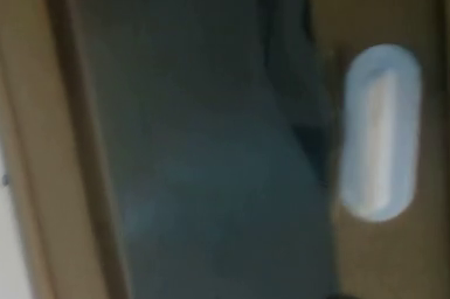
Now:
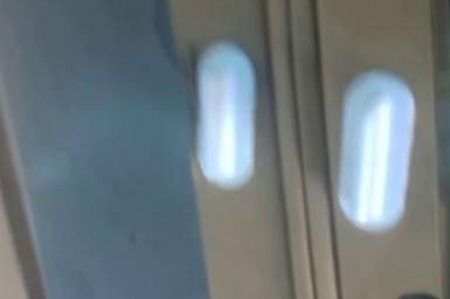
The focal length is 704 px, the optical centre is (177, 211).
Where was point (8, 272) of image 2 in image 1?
out of view
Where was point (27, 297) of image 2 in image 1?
out of view
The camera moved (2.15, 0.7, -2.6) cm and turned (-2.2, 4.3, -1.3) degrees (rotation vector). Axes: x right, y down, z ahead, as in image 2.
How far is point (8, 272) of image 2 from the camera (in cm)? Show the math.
Same point in image 1: out of view, so can't triangulate
Estimated depth ≈ 25.6 cm
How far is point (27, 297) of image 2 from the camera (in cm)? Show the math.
Same point in image 1: out of view, so can't triangulate
Estimated depth ≈ 25.5 cm
